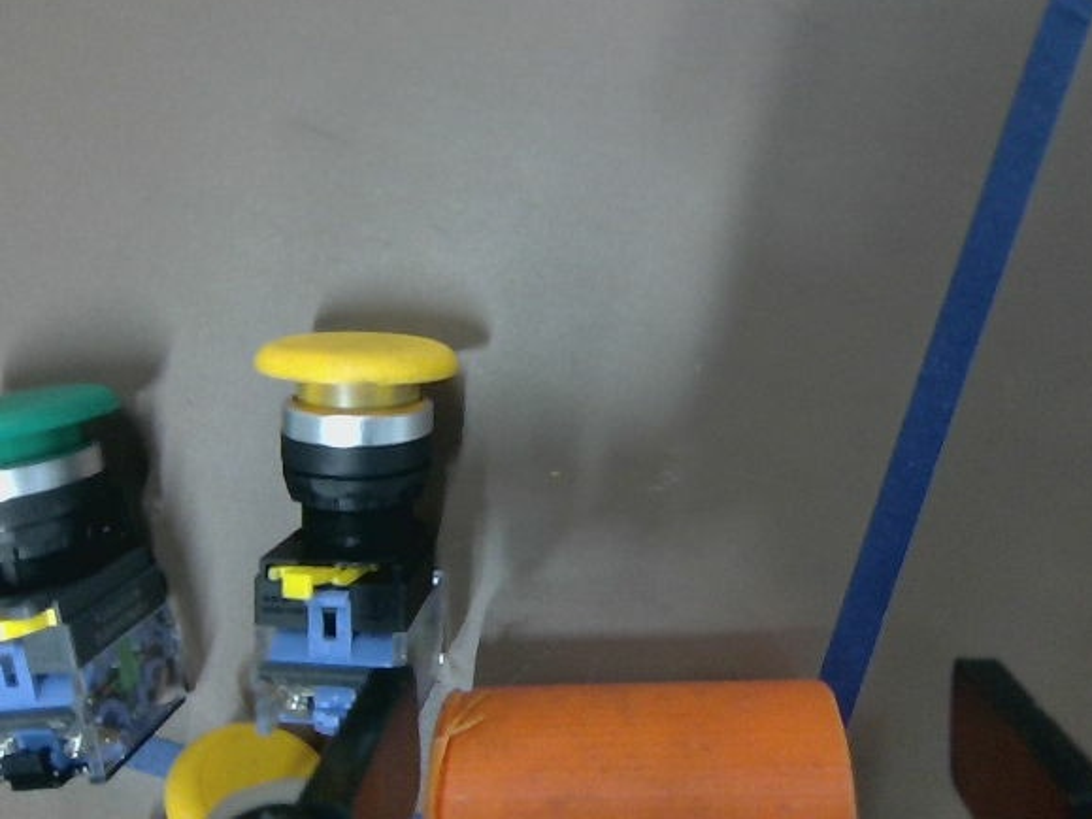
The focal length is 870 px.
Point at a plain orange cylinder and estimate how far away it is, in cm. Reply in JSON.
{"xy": [727, 748], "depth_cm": 17.1}
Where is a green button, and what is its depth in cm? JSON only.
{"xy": [44, 421], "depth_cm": 16.9}
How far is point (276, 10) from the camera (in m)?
0.185
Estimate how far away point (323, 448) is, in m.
0.164
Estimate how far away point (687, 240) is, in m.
0.188
